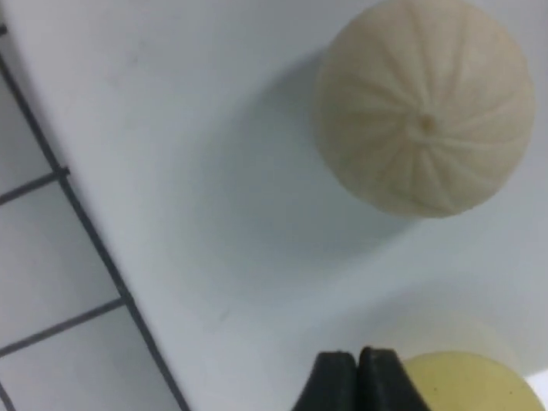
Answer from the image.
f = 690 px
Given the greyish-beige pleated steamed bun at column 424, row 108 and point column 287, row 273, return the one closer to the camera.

greyish-beige pleated steamed bun at column 424, row 108

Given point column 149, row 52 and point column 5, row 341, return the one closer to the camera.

point column 149, row 52

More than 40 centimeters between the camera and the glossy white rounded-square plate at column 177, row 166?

No

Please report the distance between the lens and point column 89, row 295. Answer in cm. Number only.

21.1

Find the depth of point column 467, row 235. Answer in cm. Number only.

18.6

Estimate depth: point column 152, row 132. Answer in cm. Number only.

18.5

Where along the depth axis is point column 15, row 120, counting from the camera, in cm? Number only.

20.3

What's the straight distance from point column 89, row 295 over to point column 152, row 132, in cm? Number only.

5.8

